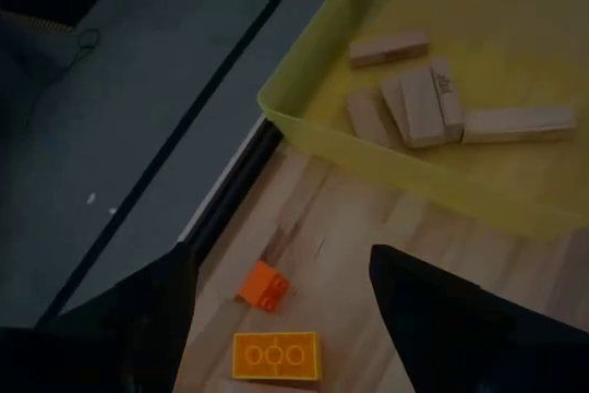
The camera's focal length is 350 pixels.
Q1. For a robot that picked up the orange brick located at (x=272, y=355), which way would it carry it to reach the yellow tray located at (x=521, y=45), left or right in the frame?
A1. Right

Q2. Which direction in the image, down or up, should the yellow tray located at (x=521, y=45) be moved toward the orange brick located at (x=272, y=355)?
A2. Down

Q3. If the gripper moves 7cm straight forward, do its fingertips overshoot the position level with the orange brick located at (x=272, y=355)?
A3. No

